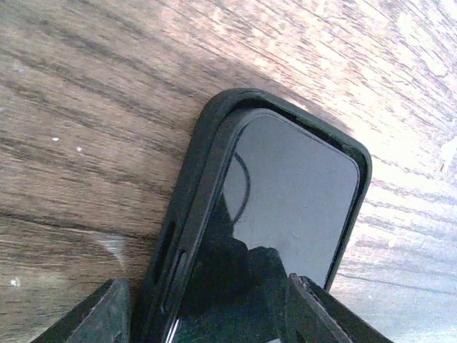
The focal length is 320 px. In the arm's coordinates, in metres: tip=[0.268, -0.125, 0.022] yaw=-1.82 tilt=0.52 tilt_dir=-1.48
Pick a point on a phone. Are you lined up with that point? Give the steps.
Phone: at (271, 186)
Where the gripper would land: (202, 290)
Offset right in the picture ≈ 0.027 m
Offset up in the picture ≈ 0.029 m
Picture right, in the arm's axes = (cos(yaw), sin(yaw)) = (cos(-1.82), sin(-1.82)) = (-0.247, -0.969)
Picture up, in the arm's axes = (-sin(yaw), cos(yaw)) = (0.969, -0.247)
Move = offset right · picture right + offset up · picture up = 0.027 · (-0.247, -0.969) + 0.029 · (0.969, -0.247) = (0.021, -0.033) m
Goal = tip + move = (0.268, -0.125) + (0.021, -0.033) = (0.289, -0.158) m
Distance to move = √(0.021² + (-0.033)²) = 0.039 m
Lined up (within 0.02 m)? 0.039 ≥ 0.02, so no
